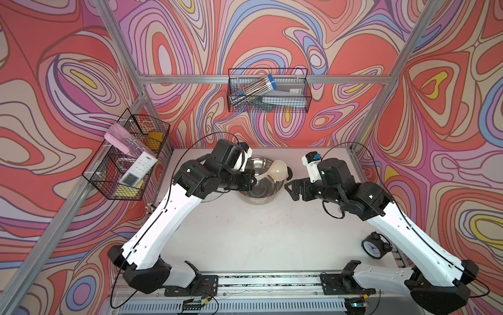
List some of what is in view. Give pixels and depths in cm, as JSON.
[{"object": "grey white box in basket", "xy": [292, 93], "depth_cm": 90.1}, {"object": "tube of straws blue cap", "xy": [265, 85], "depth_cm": 78.9}, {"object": "pink box in basket", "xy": [125, 139], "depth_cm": 72.9}, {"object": "white remote control", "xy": [141, 164], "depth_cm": 69.2}, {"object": "yellow object in basket", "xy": [154, 139], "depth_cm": 79.3}]
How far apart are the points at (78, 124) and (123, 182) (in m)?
0.229
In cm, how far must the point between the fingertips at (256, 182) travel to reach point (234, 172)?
14.0
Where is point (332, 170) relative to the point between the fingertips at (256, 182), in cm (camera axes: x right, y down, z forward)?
18.8, -4.7, -17.9
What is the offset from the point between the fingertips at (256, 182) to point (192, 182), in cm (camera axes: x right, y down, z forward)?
-13.8, -2.2, -24.7
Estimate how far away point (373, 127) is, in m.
1.078
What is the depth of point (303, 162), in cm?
61.9
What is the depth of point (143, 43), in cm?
80.9
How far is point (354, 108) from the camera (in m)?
1.060
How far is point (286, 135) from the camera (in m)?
1.210
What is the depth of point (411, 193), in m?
0.807
